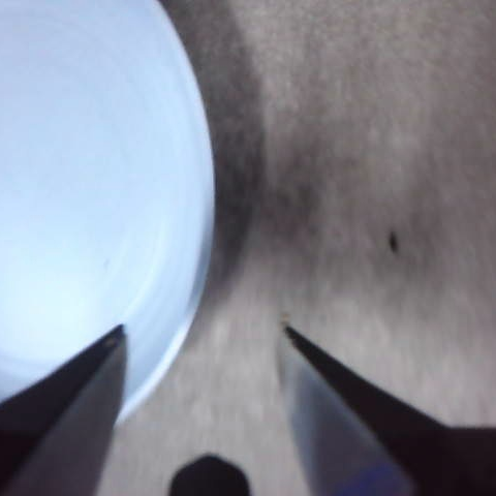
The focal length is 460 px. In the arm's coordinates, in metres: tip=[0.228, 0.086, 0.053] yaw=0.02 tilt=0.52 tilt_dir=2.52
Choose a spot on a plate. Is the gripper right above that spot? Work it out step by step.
Plate: pixel (20, 206)
Spot straight below the gripper: (257, 323)
Offset right in the picture ≈ -0.094 m
Offset up in the picture ≈ 0.040 m
Picture right, in the arm's axes = (cos(yaw), sin(yaw)) = (cos(0.02), sin(0.02)) = (1.000, 0.020)
Picture up, in the arm's axes = (-sin(yaw), cos(yaw)) = (-0.020, 1.000)
Move = offset right * picture right + offset up * picture up = -0.094 * (1.000, 0.020) + 0.040 * (-0.020, 1.000) = (-0.095, 0.038) m
Target = tip + move = (0.228, 0.086) + (-0.095, 0.038) = (0.133, 0.124) m
Length of the move = sqrt((-0.095)^2 + 0.038^2) = 0.102 m
Lined up (within 0.02 m)? 0.102 >= 0.02, so no
